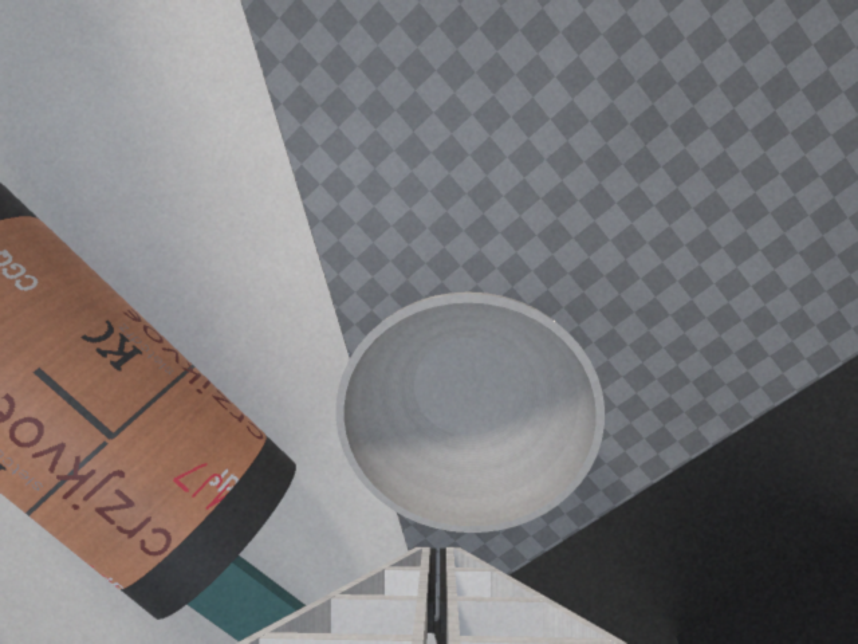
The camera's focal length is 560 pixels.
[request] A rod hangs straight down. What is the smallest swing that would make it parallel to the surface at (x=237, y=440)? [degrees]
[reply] 3
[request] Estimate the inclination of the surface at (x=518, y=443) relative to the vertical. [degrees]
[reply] 52
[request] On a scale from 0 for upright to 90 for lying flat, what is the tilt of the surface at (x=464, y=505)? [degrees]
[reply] 28
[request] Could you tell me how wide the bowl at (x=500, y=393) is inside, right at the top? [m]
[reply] 0.08
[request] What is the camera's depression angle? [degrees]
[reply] 70
